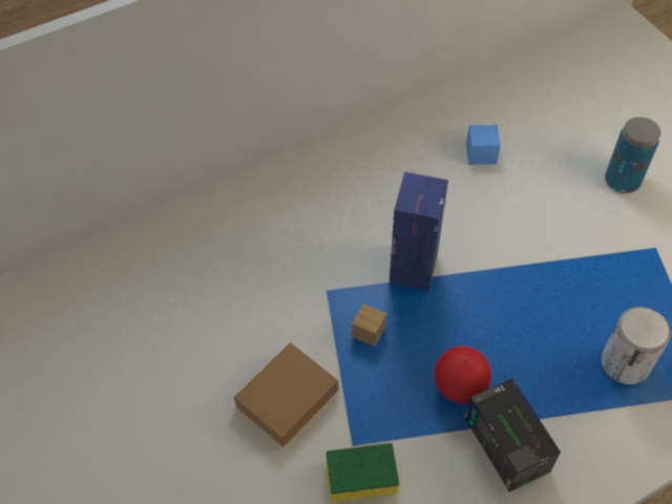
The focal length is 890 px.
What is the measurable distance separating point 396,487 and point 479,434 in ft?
0.479

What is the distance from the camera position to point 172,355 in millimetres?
1384

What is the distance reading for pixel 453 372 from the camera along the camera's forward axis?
1281 mm

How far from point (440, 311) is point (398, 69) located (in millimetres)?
468

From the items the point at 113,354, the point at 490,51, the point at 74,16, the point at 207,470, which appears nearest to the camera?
the point at 74,16

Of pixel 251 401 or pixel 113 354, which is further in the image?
pixel 113 354

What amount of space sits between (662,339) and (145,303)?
0.788 m

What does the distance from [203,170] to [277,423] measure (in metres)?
0.489

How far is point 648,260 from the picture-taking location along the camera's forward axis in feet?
4.837

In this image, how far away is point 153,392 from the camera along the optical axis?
1348mm

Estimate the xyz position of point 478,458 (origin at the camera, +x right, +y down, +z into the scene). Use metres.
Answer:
(0.204, 0.296, 1.283)

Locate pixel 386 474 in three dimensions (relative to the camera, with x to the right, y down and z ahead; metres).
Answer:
(0.070, 0.306, 1.233)

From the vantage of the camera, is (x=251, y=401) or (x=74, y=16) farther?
(x=251, y=401)

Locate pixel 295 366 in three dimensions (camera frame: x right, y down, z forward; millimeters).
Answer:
(-60, 171, 1332)

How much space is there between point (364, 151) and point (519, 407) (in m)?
0.582

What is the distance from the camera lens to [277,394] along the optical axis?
1.306 metres

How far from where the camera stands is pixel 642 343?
4.138ft

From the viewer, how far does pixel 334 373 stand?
1.363m

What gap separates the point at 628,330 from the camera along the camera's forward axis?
127.4cm

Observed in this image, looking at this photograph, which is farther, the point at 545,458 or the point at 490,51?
the point at 490,51

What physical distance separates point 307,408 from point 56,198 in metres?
0.520

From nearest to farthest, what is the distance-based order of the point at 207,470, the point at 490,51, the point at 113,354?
the point at 207,470 < the point at 113,354 < the point at 490,51

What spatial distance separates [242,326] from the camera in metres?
1.413
